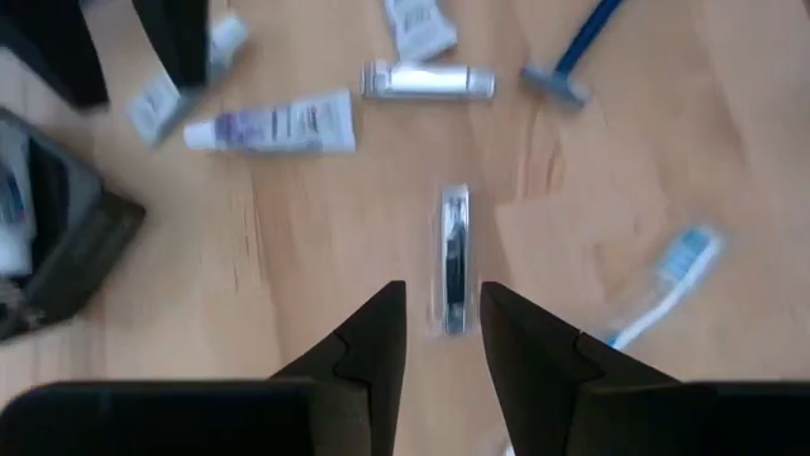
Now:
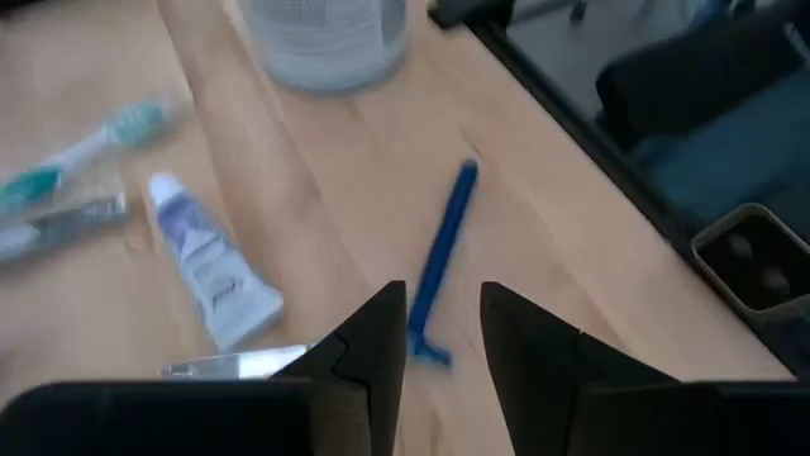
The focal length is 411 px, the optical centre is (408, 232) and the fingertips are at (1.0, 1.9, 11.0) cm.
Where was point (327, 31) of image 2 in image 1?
out of view
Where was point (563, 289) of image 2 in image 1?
[701, 71]
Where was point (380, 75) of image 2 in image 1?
out of view
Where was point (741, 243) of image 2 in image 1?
out of view
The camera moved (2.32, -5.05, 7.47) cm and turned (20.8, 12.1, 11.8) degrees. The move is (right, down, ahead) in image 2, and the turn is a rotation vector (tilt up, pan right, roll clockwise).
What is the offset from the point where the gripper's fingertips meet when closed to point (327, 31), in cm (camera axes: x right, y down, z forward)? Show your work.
Match in image 1: out of view, so can't triangulate
Depth by eye ≈ 22.8 cm
Right of the camera = (x - centre x) * depth / focal length = (327 - 408) * 22.8 / 411 = -4.5 cm
Down from the camera = (y - centre y) * depth / focal length = (31 - 232) * 22.8 / 411 = -11.2 cm
From the fingertips = (right, down, depth) - fingertips = (-4.5, -11.2, 22.8) - (1.0, 1.9, 11.0) = (-5.5, -13.1, 11.8) cm
Would closing now pinch that exact spot? no
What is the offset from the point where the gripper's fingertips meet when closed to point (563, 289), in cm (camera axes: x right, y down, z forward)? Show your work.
Match in image 1: (701, 71)
Lens distortion: small
Corrected for the turn = (701, 71) rotated by (-20.8, -12.1, -11.8) degrees = (551, 198)
Disparity in y = 198 - 289 = -91 px
Pixels from centre = 198 - 232 = -34 px
Depth = (focal length * move down - pixels from centre * move ahead) / disparity = (411 * (-5.05) - (-34) * 7.47) / (-91) = (-2075.55 - (-253.98)) / (-91) = -1821.57 / (-91) = 20.0 cm
Right of the camera = (x - centre x) * depth / focal length = (563 - 408) * 20.0 / 411 = 7.5 cm
Down from the camera = (y - centre y) * depth / focal length = (289 - 232) * 20.0 / 411 = 2.8 cm
From the fingertips = (right, down, depth) - fingertips = (7.5, 2.8, 20.0) - (1.0, 1.9, 11.0) = (6.5, 0.9, 9.0) cm
Would closing now pinch that exact spot? no
